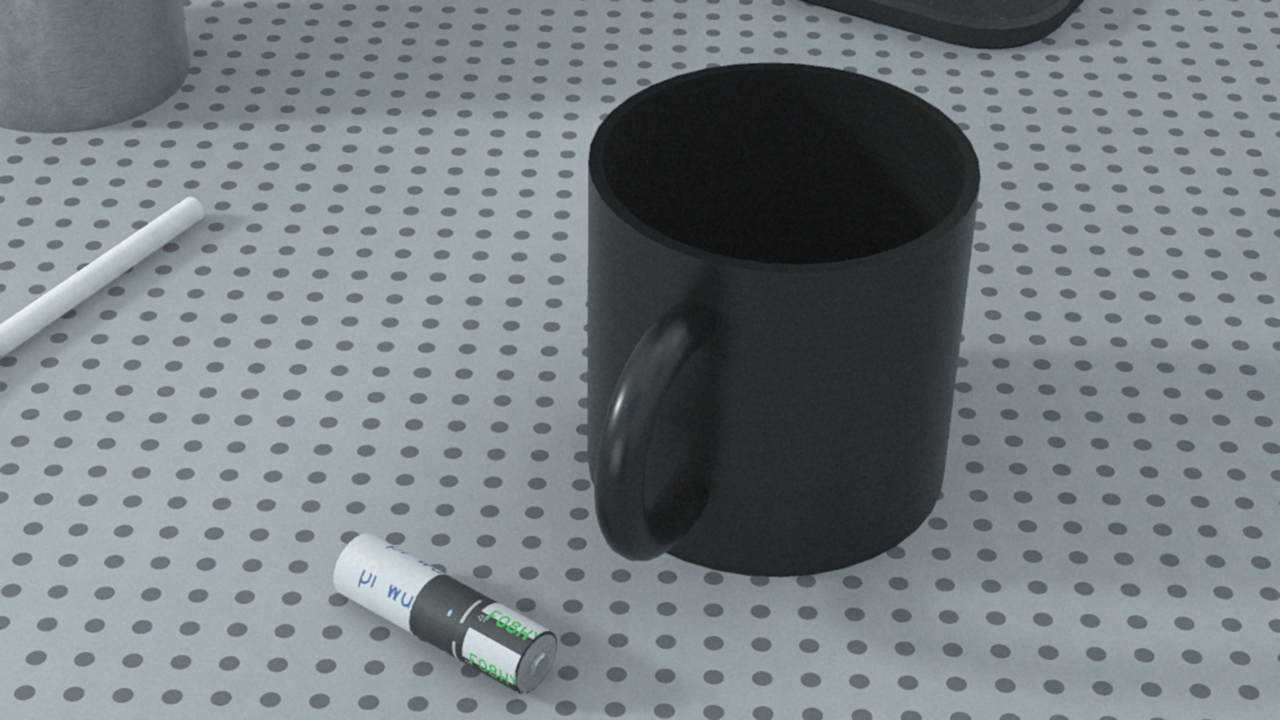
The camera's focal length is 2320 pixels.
How long is it, the mug at pixel 773,352? In cm, please. 11.5 centimetres.
Any idea how wide the battery is? In cm, please. 1.4 centimetres.
Can you estimate how wide the mug at pixel 773,352 actually is? In cm, please. 8.0 centimetres.
How much distance lies between the mug at pixel 773,352 and the battery at pixel 446,613, point to point? In cm, please. 8.6 centimetres.
How much distance separates the camera from the battery? In cm, please. 47.9 centimetres.
